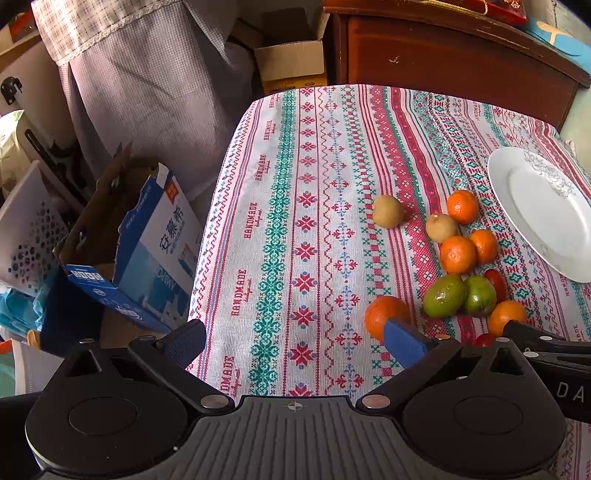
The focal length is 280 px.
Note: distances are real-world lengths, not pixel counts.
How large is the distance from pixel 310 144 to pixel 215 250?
0.551ft

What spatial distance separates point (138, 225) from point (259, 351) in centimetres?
30.1

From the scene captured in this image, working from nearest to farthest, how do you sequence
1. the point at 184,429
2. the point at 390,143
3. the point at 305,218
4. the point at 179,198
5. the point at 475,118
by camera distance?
the point at 184,429
the point at 305,218
the point at 390,143
the point at 475,118
the point at 179,198

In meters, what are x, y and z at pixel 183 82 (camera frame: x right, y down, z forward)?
(-0.187, -0.285, 0.360)

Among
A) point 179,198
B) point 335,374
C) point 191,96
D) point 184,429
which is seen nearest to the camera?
point 184,429

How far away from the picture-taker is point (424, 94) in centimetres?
31.8

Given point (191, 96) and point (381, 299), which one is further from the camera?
point (191, 96)

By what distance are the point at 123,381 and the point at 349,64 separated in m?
0.420

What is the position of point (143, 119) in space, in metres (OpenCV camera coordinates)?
(-0.268, -0.237, 0.386)

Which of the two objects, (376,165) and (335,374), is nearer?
(335,374)

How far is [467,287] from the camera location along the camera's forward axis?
0.173 metres

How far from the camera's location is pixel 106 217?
0.389 m

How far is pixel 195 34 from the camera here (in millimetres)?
308

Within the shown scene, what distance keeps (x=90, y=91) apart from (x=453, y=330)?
0.587m

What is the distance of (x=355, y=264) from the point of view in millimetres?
214

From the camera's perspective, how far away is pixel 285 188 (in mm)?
261

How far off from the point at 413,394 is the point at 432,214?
0.191 m

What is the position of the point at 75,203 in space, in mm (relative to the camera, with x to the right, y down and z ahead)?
(-530, -125, 496)

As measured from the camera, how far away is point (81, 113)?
1.094 feet

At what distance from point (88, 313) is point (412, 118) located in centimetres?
75.1

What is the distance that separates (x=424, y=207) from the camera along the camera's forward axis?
238mm

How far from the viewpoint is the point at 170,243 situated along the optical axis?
46.0 centimetres

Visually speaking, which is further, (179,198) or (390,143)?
(179,198)
